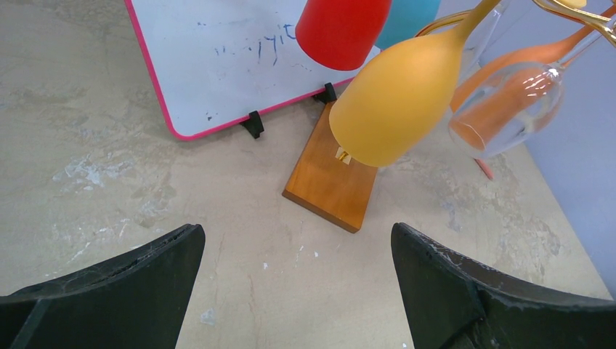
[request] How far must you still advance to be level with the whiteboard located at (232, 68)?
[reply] I'd say 0.293 m.
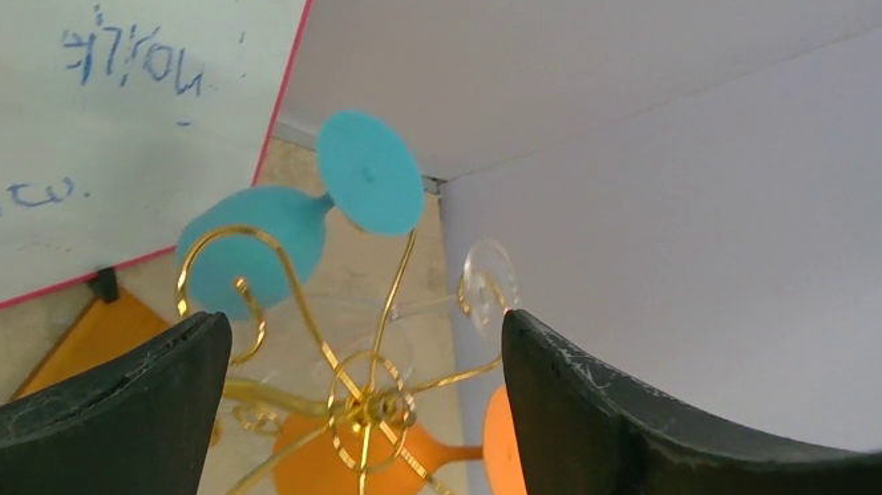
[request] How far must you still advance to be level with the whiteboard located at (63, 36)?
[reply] I'd say 0.227 m.
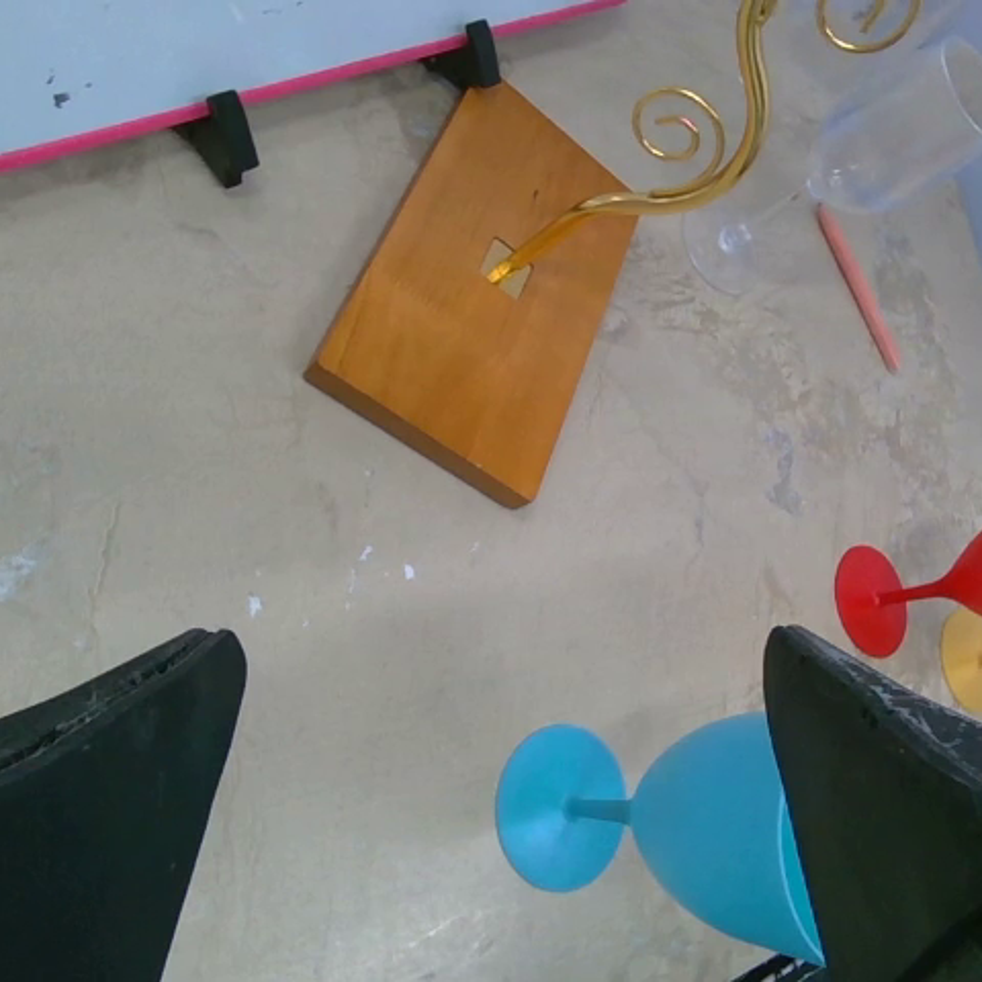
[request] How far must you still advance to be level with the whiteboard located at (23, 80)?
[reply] I'd say 0.233 m.
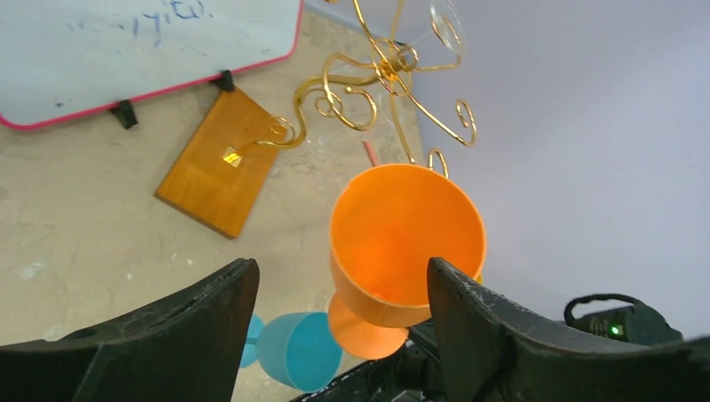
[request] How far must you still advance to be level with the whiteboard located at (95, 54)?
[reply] I'd say 0.289 m.
